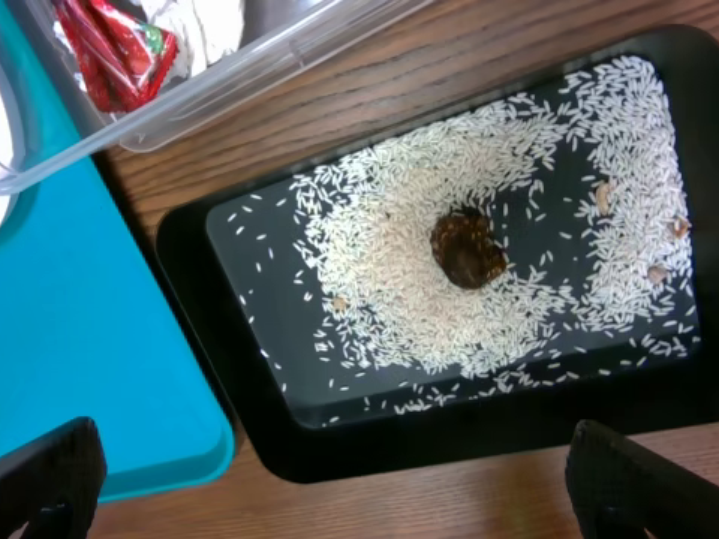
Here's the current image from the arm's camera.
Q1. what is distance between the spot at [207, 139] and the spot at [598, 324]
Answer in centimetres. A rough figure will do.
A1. 24cm.

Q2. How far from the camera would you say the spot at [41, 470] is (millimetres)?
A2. 73mm.

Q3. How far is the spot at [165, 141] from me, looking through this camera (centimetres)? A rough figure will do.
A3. 28cm.

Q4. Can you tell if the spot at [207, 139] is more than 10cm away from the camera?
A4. Yes.

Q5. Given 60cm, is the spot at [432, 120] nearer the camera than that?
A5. Yes.

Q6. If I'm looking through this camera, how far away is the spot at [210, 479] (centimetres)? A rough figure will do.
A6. 35cm.

